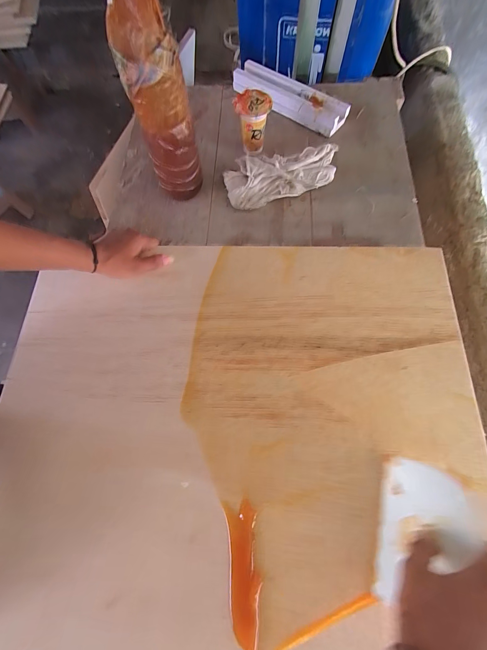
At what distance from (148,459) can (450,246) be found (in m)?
0.971

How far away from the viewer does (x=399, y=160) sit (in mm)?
595

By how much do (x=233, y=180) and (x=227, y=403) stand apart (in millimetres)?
425

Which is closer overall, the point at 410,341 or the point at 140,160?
the point at 410,341

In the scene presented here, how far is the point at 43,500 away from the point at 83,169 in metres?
1.857

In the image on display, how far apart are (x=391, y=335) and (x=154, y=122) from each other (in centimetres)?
48.0

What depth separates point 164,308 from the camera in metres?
0.458

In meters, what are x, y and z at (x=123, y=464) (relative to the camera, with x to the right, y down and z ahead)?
(-0.159, 0.184, 0.382)

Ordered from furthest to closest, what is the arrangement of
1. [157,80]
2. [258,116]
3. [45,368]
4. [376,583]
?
[258,116] → [45,368] → [157,80] → [376,583]

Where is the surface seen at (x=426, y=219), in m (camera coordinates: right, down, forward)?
(0.597, -0.345, 0.941)

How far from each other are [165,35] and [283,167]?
0.254 metres

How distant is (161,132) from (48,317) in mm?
342

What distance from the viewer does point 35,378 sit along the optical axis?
1.423ft

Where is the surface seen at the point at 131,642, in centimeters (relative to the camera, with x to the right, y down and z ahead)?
(-12.4, 35.4, 32.2)

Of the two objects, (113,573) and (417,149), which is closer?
(113,573)

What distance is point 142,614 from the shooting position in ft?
1.085

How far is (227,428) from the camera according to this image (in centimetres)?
39.5

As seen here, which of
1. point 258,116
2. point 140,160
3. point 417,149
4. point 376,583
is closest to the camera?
point 376,583

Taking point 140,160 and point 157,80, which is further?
point 140,160

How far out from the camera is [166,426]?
15.70 inches

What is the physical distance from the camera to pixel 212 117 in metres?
0.677

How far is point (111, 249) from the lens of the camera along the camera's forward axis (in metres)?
0.457

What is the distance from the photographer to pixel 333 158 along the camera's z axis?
0.583 meters
